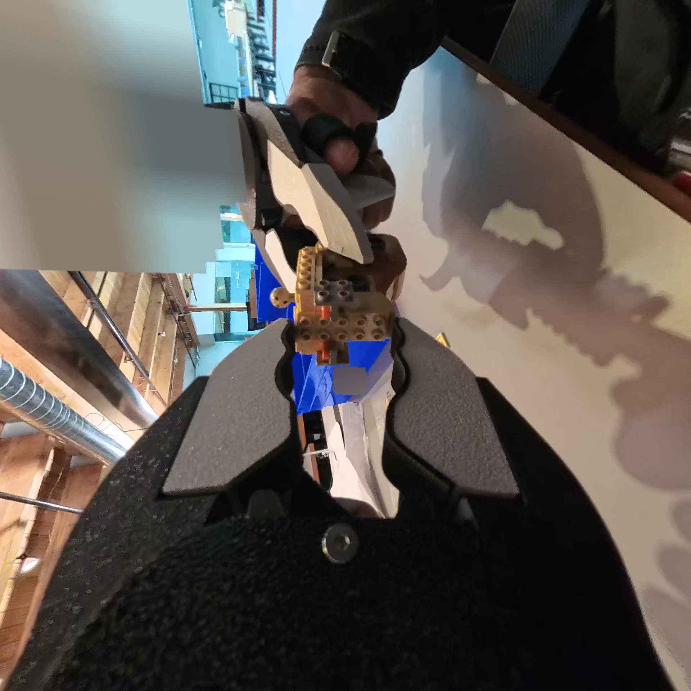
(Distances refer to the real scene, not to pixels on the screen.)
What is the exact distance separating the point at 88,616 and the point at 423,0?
1.117 ft

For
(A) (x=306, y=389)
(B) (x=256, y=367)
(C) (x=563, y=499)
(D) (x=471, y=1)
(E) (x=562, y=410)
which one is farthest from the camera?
(A) (x=306, y=389)

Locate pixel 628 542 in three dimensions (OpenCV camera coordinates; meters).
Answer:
(0.136, 0.094, 0.139)

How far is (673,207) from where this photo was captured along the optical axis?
0.121 m

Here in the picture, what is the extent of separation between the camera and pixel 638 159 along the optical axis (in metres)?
0.152

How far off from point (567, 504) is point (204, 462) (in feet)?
0.254

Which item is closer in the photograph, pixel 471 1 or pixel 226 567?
pixel 226 567

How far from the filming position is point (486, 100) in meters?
0.207

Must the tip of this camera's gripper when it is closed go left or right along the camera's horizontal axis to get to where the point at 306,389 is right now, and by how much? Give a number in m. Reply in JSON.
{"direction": "left", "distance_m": 0.059}

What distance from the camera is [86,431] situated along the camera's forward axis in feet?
9.575

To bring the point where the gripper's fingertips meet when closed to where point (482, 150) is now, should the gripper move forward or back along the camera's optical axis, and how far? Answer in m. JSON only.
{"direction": "forward", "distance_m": 0.070}

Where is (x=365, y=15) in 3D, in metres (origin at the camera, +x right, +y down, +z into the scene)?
(0.014, -0.230, 0.202)

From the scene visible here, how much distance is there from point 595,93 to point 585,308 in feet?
0.483

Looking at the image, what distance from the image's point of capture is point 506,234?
197 mm

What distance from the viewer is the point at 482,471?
65 millimetres

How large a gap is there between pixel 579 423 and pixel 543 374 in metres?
0.032

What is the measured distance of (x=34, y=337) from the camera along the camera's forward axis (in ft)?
7.887

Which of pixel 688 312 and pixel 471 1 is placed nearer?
pixel 688 312

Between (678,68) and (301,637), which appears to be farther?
(678,68)

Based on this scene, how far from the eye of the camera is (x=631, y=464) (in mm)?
137

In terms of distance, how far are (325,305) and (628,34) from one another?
193 mm

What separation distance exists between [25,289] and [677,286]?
3.136 m

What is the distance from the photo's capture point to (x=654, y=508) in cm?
12.9

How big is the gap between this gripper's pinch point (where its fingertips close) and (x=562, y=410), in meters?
0.136

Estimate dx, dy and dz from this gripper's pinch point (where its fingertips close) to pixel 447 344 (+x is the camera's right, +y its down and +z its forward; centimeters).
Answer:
(9.2, 1.0, 11.9)

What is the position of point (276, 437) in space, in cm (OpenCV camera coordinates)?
(-1.7, 2.3, 7.2)

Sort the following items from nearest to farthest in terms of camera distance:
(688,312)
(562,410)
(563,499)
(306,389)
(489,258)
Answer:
(563,499) → (688,312) → (562,410) → (489,258) → (306,389)
